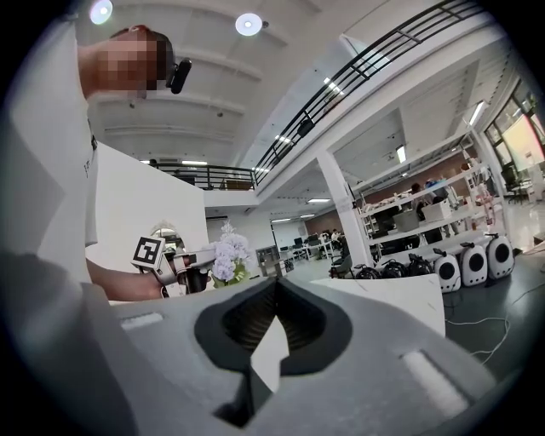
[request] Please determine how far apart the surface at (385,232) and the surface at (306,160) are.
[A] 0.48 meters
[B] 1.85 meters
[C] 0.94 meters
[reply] B
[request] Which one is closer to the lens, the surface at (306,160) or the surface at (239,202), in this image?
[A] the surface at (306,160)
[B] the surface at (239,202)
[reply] A
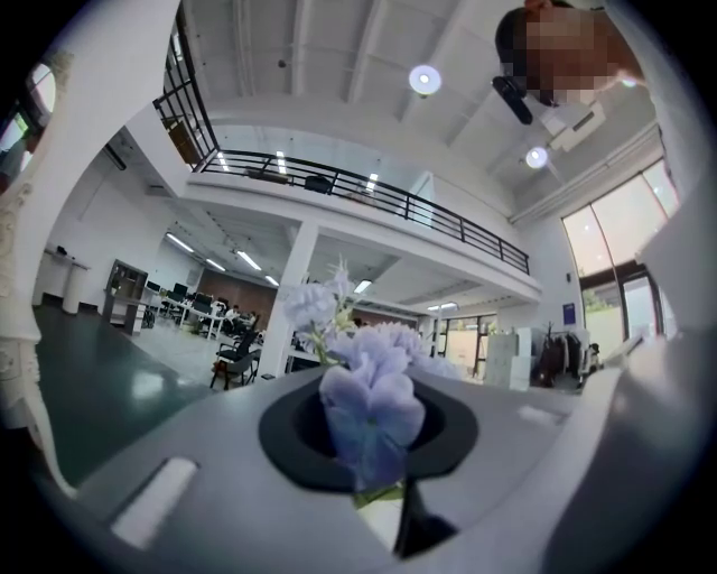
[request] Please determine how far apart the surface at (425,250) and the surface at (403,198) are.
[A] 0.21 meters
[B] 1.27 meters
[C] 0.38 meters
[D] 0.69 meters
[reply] B
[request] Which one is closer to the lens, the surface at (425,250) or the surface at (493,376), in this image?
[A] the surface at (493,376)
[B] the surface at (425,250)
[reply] B
